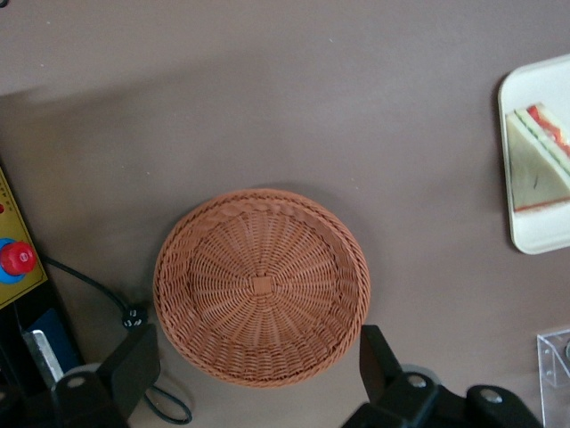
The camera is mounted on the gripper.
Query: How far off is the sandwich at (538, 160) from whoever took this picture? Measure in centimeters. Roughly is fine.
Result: ~43 cm
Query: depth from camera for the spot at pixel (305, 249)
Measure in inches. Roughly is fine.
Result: ~19 in
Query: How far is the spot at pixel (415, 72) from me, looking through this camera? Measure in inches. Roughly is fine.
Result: ~18 in
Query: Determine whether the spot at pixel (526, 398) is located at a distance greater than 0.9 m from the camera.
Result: nope
